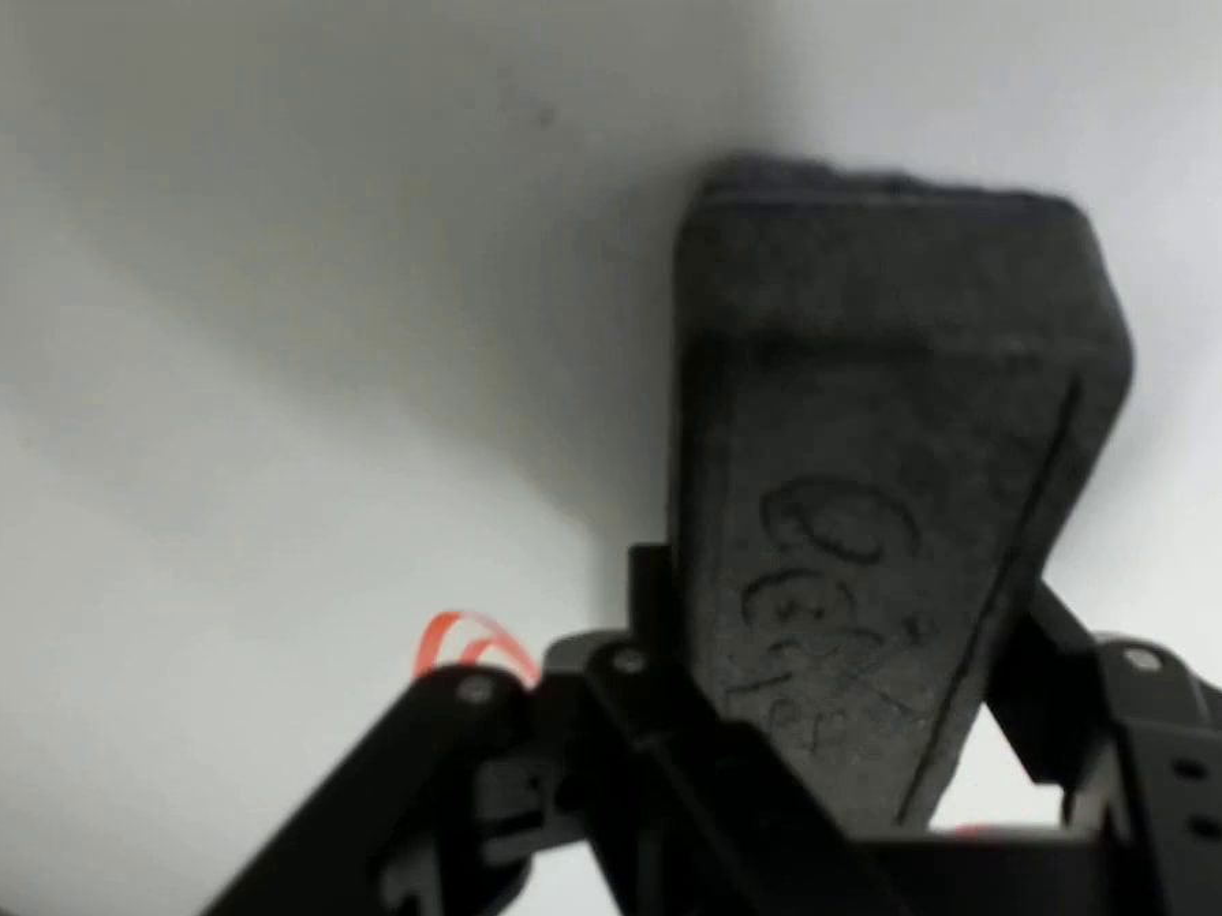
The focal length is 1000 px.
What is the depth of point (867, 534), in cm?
12.0
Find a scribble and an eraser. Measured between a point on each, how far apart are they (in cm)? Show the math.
Scribble: pixel (466, 639), depth ≈ 23.5 cm
Eraser: pixel (875, 425), depth ≈ 10.7 cm
Gap across the image ≈ 7.8 cm
Depth gap = 23.5 - 10.7 = 12.8 cm
Distance = √(gap across the image² + depth gap²) = √(7.8² + 12.8²) = 15.0 cm
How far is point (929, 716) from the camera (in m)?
0.152
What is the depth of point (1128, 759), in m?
0.097
